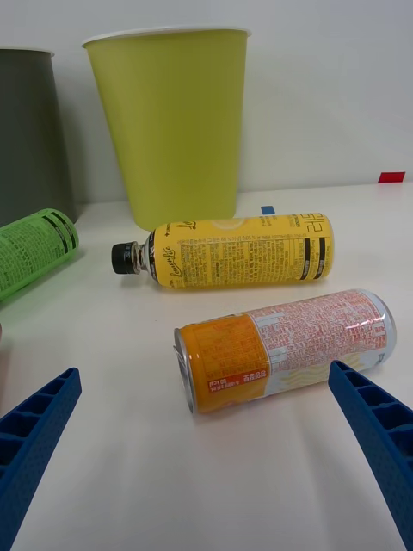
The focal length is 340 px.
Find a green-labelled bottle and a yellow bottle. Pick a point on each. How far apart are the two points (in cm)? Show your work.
Green-labelled bottle: at (30, 249), depth ≈ 34.4 cm
Yellow bottle: at (237, 250), depth ≈ 30.1 cm
Difference in the image plane ≈ 20.8 cm
Depth difference = 34.4 − 30.1 = 4.3 cm
Total distance = √(difference in the image plane² + depth difference²) = √(20.8² + 4.3²) = 21.2 cm
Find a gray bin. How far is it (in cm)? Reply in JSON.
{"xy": [30, 130], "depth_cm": 42.6}
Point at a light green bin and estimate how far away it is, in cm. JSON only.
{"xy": [171, 121], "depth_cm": 38.6}
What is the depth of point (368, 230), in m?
0.43
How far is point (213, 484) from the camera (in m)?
0.17
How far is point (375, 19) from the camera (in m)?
0.48
